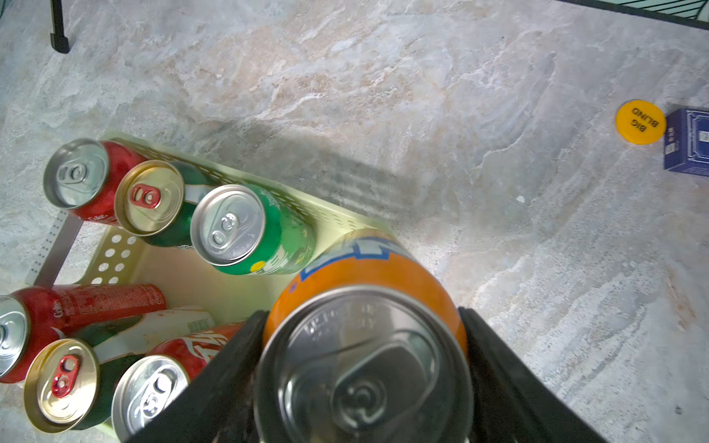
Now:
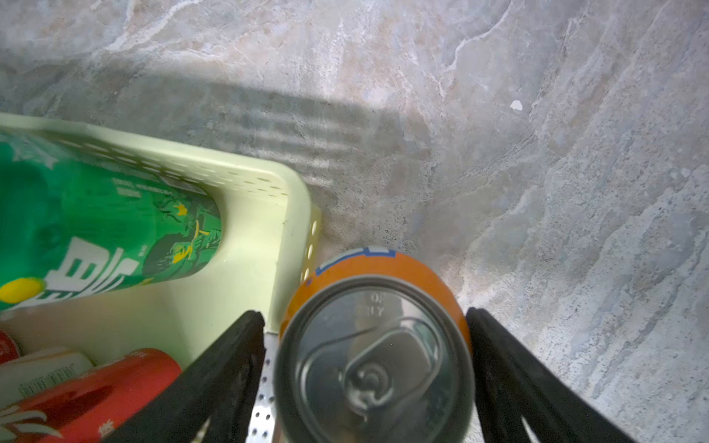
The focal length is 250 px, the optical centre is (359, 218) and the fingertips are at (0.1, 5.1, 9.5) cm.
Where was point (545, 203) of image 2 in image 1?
[534, 268]
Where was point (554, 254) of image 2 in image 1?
[536, 304]
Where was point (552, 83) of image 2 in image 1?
[546, 188]
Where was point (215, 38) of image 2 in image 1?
[326, 122]
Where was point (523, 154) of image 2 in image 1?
[522, 232]
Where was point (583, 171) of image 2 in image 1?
[562, 250]
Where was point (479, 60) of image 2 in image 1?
[498, 165]
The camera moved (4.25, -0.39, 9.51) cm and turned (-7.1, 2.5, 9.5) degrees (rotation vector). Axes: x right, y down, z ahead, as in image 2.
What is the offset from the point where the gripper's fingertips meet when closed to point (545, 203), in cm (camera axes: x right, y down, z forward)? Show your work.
Same point in image 1: (534, 268)
Lens distortion: small
Corrected for the turn = (534, 268) rotated by (7.1, -2.5, -9.5) degrees = (520, 208)
Parallax in x = 520 - 545 = -25 px
Pixels from centre = 520 - 359 = 161 px
Depth = (focal length · move right - pixels from centre · move ahead) / parallax = (250 · 4.25 - 161 · 9.51) / (-25) = (1062.5 - 1531.11) / (-25) = -468.61 / (-25) = 18.7 cm
Right of the camera = (x - centre x) · depth / focal length = (545 - 359) · 18.7 / 250 = 13.9 cm
Down from the camera = (y - centre y) · depth / focal length = (203 - 218) · 18.7 / 250 = -1.1 cm
From the fingertips = (right, down, depth) - fingertips = (13.9, -1.1, 18.7) - (0.1, 5.1, 9.5) = (13.8, -6.2, 9.2) cm
Between the fingers? no
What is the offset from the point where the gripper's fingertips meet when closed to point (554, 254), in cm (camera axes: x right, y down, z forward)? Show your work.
Same point in image 1: (536, 304)
Lens distortion: small
Corrected for the turn = (536, 304) rotated by (7.1, -2.5, -9.5) degrees = (524, 241)
Parallax in x = 524 - 554 = -30 px
Pixels from centre = 524 - 359 = 165 px
Depth = (focal length · move right - pixels from centre · move ahead) / parallax = (250 · 4.25 - 165 · 9.51) / (-30) = (1062.5 - 1569.15) / (-30) = -506.65 / (-30) = 16.9 cm
Right of the camera ≈ 13.2 cm
Down from the camera ≈ 2.3 cm
From the fingertips = (right, down, depth) - fingertips = (13.2, 2.3, 16.9) - (0.1, 5.1, 9.5) = (13.1, -2.8, 7.4) cm
Between the fingers? no
